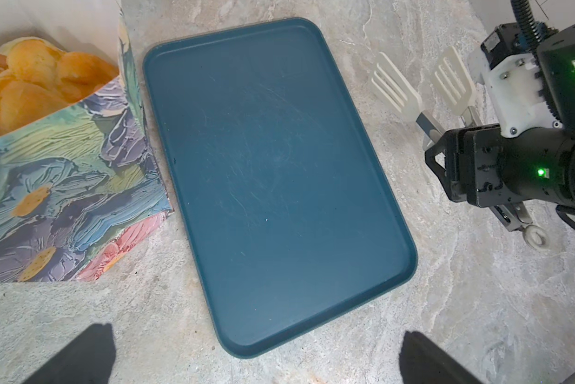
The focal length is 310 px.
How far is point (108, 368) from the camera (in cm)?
8.7
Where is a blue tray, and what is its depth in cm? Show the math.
Pixel: (302, 242)
Opposite edges: (237, 28), (325, 322)
Size in pixels = √((325 - 237)² + (322 - 28)²) = 307 px
Physical size ≈ 38.6 cm
Depth = focal length · physical size / size in pixels = 310 · 38.6 / 307 = 39.0 cm
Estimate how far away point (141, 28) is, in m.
0.443
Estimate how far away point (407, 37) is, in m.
0.526
